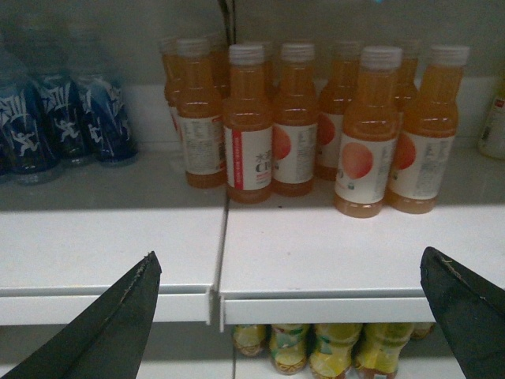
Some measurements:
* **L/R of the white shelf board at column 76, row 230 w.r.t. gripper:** left
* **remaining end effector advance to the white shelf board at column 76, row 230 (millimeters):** 232
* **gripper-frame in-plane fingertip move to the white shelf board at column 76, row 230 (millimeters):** left 231, then down 156
